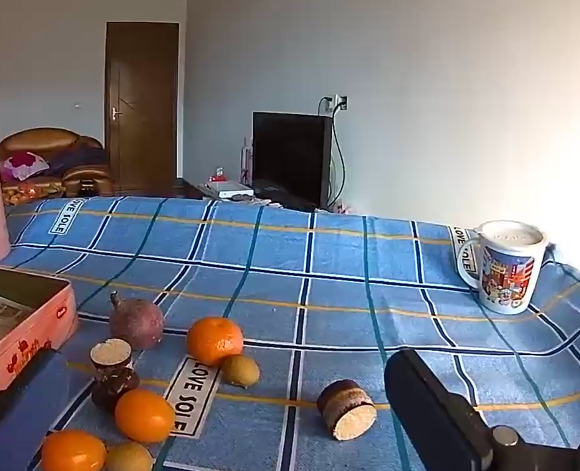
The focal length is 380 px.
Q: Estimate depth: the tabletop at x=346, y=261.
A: 20.3 in or so.
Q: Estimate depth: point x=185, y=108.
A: 166.0 in or so.
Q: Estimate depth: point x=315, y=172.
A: 71.4 in or so.
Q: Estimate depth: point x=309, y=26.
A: 77.7 in or so.
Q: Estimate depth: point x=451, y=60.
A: 48.7 in or so.
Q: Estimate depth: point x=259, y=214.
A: 22.2 in or so.
